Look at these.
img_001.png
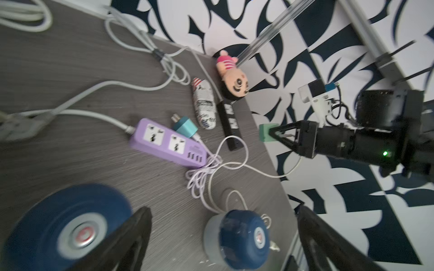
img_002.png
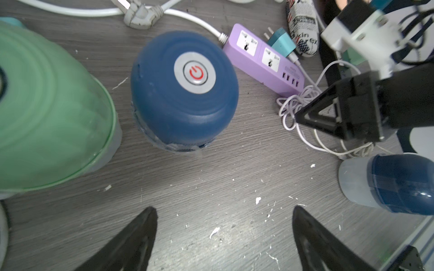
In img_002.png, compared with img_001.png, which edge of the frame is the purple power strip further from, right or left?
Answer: Left
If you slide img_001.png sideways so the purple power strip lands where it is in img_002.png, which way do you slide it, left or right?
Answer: Right
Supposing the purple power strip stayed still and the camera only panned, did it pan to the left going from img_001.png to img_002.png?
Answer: Yes
